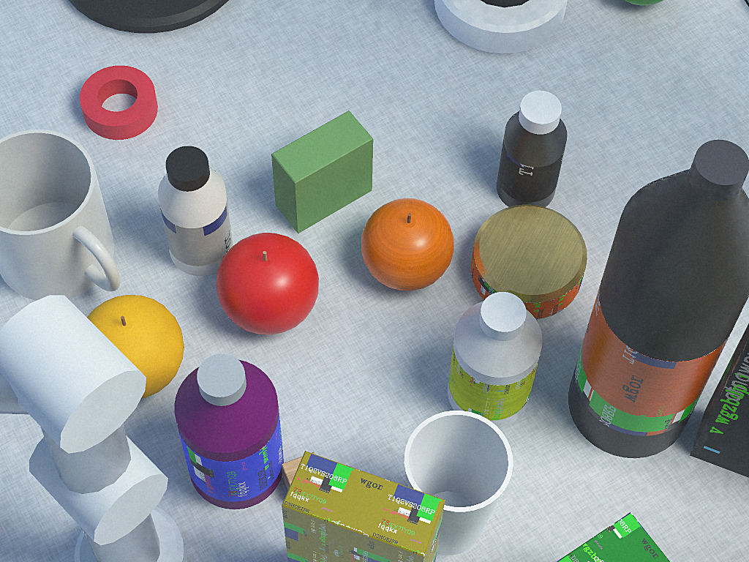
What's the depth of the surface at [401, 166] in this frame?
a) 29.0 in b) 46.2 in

b

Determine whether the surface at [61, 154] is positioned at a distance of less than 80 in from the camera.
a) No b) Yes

b

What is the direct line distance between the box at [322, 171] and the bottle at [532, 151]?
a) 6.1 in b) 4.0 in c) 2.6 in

a

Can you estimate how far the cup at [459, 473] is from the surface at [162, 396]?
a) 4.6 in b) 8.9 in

b

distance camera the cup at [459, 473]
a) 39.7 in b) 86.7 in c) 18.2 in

a

